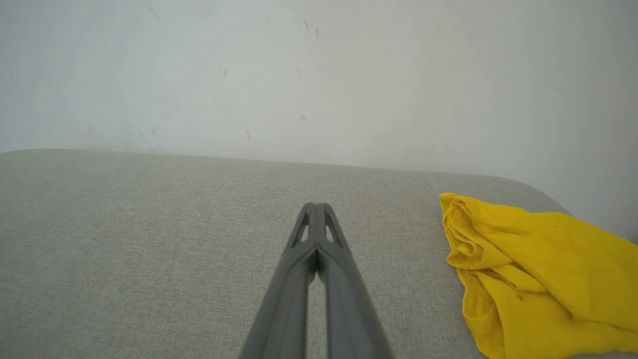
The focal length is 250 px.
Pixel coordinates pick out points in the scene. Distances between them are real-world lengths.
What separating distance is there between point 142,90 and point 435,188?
59.8 centimetres

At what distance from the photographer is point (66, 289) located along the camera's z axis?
0.194 meters

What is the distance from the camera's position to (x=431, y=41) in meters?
0.408

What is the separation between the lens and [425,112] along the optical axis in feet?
1.549

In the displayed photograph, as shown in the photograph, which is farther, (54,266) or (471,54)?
(471,54)

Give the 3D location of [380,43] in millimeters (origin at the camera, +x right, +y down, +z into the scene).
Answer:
(107, -230, 418)

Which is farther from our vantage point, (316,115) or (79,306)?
(316,115)

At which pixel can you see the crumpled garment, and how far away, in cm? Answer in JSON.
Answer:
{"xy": [538, 269], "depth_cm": 19.5}

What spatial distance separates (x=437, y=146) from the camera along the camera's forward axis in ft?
1.662

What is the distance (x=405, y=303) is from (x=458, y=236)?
9.2 centimetres

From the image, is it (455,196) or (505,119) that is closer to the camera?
(455,196)

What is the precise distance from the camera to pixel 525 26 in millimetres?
379

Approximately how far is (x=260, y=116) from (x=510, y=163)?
534 millimetres

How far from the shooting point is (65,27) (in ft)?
1.494

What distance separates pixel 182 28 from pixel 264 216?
1.307 feet

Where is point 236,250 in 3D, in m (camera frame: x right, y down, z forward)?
(-0.078, 0.070, 0.236)

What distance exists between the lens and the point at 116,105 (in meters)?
0.538

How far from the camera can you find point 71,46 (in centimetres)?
47.5
